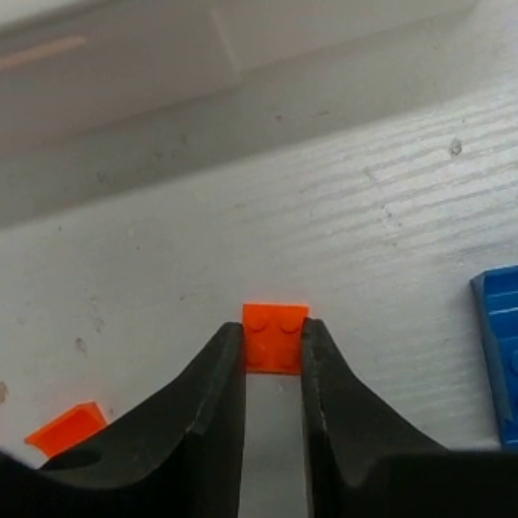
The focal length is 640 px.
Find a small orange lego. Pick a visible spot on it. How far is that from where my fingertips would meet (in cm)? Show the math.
Where the fingertips would meet: at (275, 336), depth ≈ 14.9 cm
Small orange lego: at (271, 326), depth ≈ 15.2 cm
Ahead = object depth − fingertip depth = 15.2 − 14.9 = 0.3 cm
Right of the fingertips ≈ -0.1 cm
Down from the fingertips ≈ -0.2 cm
Total distance = √(ahead² + right² + down²) = √(0.3² + (-0.1)² + (-0.2)²) = 0.4 cm
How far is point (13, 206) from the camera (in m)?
0.167
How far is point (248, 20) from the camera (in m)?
0.129
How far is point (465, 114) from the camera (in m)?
0.156
